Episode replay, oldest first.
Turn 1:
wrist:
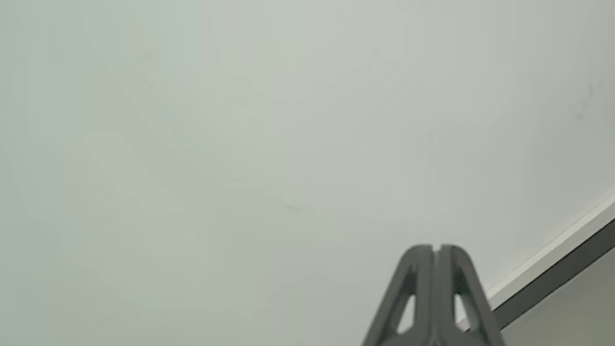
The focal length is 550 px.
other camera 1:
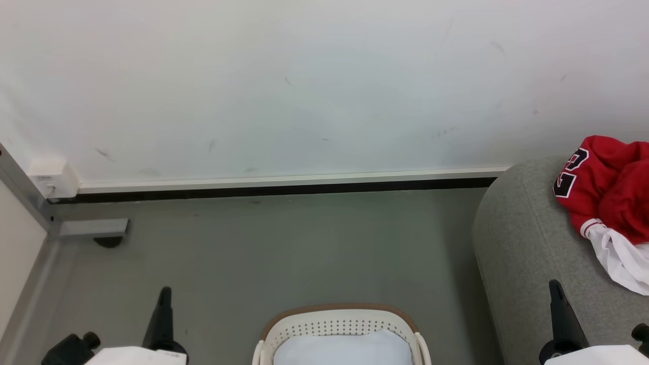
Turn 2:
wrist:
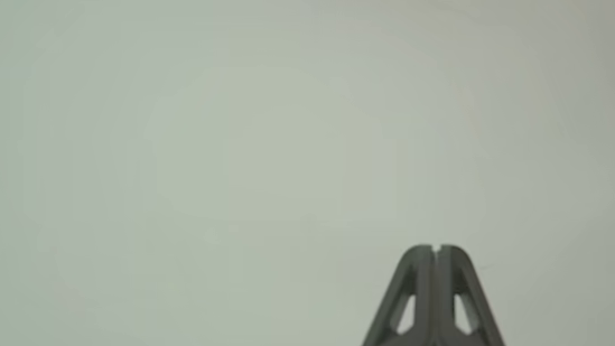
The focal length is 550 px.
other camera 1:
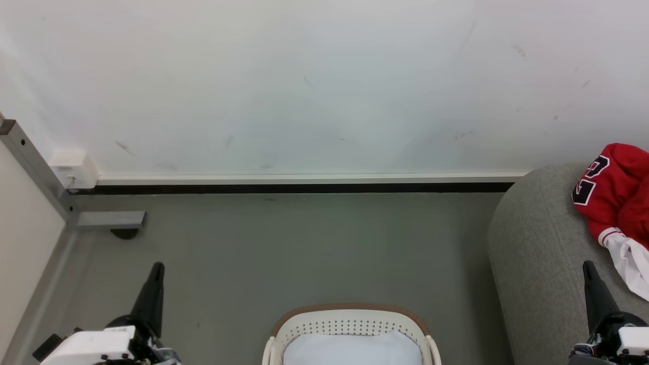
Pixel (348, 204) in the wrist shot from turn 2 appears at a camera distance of 69.5cm.
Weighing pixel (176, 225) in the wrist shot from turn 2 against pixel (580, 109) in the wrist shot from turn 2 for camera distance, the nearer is pixel (580, 109) in the wrist shot from turn 2.
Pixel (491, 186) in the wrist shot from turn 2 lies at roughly 65.3cm from the camera.
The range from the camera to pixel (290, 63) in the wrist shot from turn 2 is 63.3cm.
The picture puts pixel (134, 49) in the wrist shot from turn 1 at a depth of 67.9cm.
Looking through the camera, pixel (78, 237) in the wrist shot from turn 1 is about 81.2cm away.
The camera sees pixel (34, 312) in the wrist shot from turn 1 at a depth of 88.8cm.
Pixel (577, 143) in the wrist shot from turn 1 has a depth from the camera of 64.7cm.
